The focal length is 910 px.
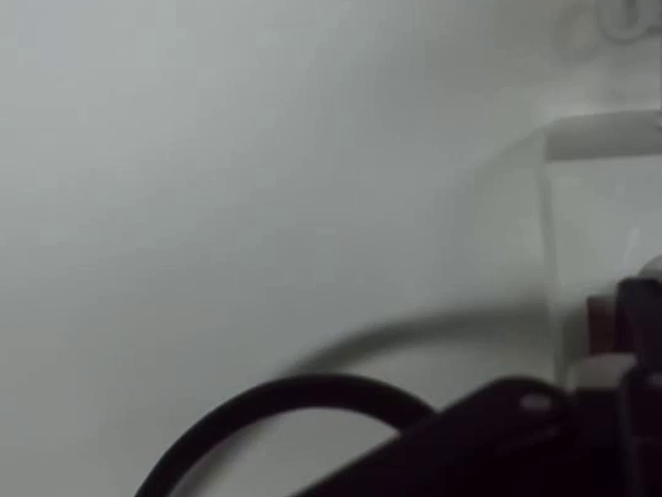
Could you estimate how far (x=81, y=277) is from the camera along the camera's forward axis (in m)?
0.245

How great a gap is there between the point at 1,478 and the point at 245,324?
90 mm

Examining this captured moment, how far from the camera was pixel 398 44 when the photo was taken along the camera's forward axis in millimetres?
202

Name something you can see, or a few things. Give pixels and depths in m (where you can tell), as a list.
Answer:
- black power cable [199,441]
- white worktop [73,100]: 0.227 m

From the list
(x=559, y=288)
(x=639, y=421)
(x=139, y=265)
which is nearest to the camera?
(x=639, y=421)

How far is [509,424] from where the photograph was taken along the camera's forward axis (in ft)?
0.370

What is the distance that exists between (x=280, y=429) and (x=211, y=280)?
44mm

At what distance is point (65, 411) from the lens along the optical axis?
262mm

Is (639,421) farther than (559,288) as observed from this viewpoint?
No

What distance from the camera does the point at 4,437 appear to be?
0.270m

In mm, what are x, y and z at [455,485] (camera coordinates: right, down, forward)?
(14, 27, 102)

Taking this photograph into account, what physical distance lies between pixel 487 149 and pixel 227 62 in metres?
0.062

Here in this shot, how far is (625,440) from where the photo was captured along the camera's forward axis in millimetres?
104

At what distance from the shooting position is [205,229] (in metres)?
0.231

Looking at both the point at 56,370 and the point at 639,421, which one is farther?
the point at 56,370

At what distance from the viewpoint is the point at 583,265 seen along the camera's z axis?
16.9 cm

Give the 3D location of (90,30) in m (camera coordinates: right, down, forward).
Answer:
(-0.053, -0.049, 0.219)

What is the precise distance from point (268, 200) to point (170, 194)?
0.079 feet
